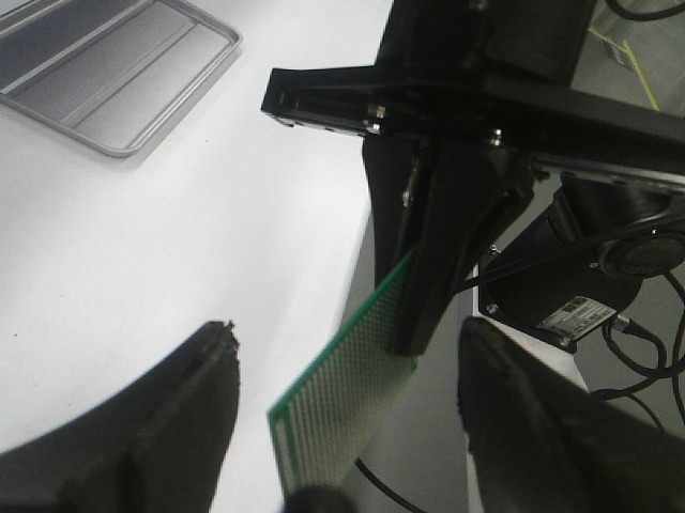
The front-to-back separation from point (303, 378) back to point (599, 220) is 24.0 centimeters.
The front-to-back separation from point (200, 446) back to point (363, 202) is 37.2 centimeters.
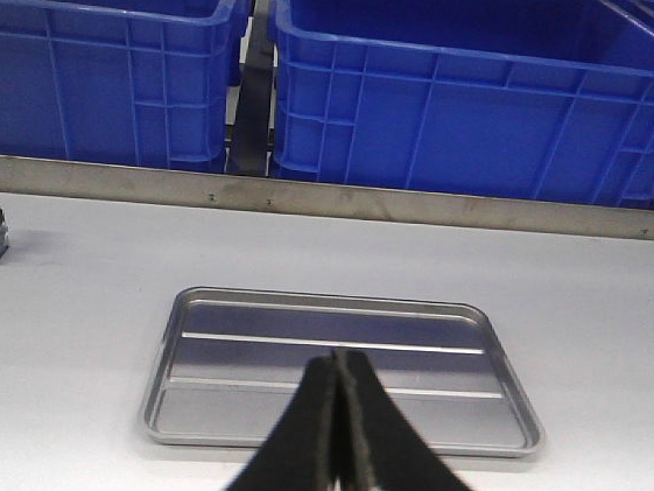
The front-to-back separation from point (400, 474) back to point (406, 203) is 51.9 centimeters.
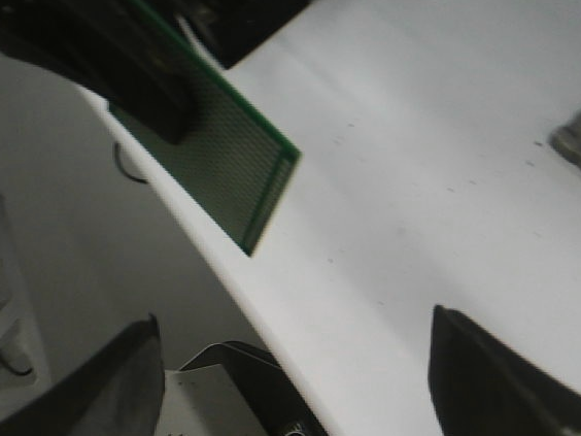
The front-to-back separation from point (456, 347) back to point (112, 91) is 6.2 centimeters.
